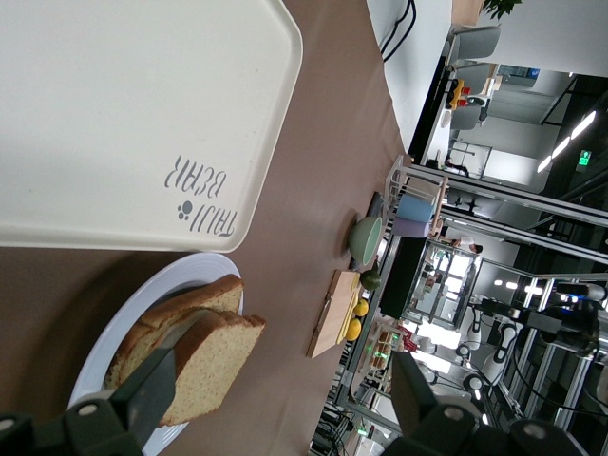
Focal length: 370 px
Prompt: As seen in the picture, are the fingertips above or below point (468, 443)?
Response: Above

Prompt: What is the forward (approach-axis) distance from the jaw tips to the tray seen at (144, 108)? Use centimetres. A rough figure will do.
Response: 12cm

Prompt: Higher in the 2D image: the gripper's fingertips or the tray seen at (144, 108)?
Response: The tray seen at (144, 108)

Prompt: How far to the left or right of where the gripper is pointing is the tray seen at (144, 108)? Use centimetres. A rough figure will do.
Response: 11cm to the left

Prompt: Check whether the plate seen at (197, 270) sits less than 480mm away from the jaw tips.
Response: Yes

